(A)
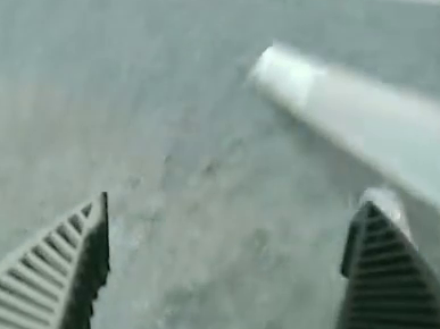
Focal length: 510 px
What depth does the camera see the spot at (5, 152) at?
29.1 cm
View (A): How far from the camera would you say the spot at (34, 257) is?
10.4 cm
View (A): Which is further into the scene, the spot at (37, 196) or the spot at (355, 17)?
the spot at (355, 17)
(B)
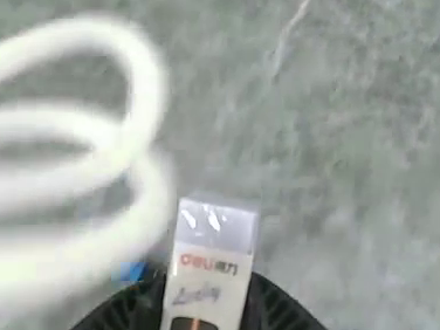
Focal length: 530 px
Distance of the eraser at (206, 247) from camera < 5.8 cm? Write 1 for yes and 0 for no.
0
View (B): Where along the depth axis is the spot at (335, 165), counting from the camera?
18.1 cm
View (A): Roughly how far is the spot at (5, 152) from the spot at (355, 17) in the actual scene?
31.3 cm
